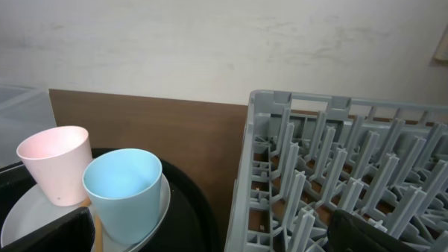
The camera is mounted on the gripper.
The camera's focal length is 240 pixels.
Of the two objects the pink cup located at (56, 174) and the small blue cup located at (122, 174), the closer one to the fingertips is the small blue cup.
In this shot, the vertical image direction of the small blue cup located at (122, 174) with respect to the pale plate located at (33, 213) is up.
Compared with the pale plate located at (33, 213), the small blue cup located at (122, 174) sits to the right in the photo.
